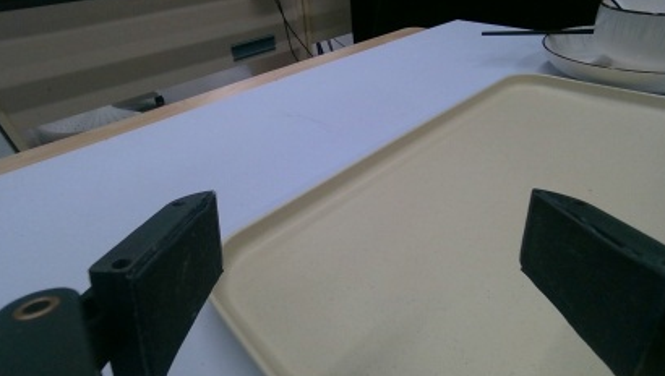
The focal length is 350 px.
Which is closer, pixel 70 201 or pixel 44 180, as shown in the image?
pixel 70 201

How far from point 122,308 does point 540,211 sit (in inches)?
3.68

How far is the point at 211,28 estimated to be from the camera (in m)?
1.295

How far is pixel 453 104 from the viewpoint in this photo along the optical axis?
349mm

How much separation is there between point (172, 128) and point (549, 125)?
1.146 feet

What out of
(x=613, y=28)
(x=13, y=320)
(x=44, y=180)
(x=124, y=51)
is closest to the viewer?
(x=13, y=320)

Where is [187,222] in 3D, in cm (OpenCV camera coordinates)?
(-3.2, 0.8, 7.8)

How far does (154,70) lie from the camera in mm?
1248

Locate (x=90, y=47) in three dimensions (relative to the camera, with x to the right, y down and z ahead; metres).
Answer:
(-0.762, -0.441, 1.097)

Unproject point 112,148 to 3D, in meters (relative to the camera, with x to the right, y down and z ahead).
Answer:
(-0.206, -0.037, 0.328)

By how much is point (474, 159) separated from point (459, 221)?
0.072 m

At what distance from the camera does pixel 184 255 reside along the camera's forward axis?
2.97 inches

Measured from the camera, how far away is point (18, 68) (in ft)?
3.308

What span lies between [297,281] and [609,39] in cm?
37.4

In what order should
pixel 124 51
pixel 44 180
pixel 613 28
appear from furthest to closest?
pixel 124 51 → pixel 613 28 → pixel 44 180

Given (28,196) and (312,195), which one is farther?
(28,196)

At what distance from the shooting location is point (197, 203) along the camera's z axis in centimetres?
8.5

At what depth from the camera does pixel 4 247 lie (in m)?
0.227

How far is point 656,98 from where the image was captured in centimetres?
29.9

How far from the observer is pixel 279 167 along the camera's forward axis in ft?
0.917

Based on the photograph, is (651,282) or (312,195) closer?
(651,282)

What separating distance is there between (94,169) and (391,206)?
0.832 feet

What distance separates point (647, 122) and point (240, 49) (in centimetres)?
136.7
